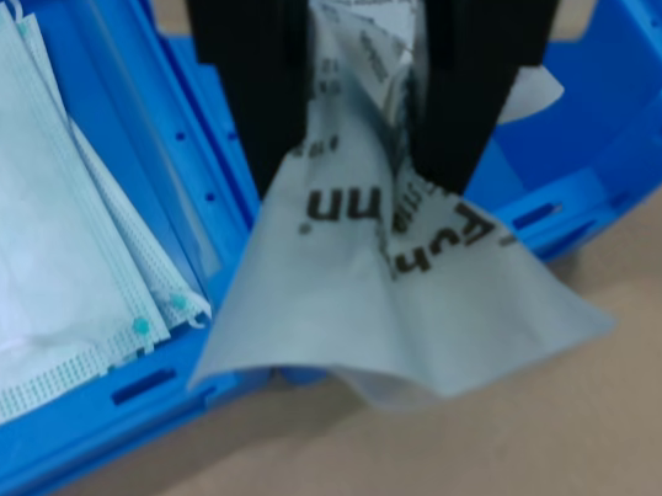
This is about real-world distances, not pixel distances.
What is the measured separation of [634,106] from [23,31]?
0.257 meters

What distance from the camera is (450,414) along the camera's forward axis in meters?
0.305

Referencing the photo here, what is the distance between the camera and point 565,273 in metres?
0.336

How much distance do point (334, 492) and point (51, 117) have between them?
7.70 inches

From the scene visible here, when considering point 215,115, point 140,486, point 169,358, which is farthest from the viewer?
point 140,486

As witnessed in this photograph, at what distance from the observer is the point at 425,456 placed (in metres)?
0.296

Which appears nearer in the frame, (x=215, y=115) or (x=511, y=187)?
(x=215, y=115)

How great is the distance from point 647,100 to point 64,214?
0.729ft

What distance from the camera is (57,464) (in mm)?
239

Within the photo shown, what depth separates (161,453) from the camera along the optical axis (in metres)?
0.296

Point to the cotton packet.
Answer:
[388, 298]

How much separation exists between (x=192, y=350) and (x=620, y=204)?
162 millimetres

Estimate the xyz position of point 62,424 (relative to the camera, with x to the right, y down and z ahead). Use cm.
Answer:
(-8.5, 5.6, 24.1)

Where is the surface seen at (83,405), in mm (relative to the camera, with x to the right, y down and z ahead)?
(-79, 51, 244)

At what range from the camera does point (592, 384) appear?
1.023ft

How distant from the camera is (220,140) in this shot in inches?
8.71

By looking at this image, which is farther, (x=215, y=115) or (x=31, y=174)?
(x=31, y=174)

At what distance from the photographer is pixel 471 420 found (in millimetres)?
304
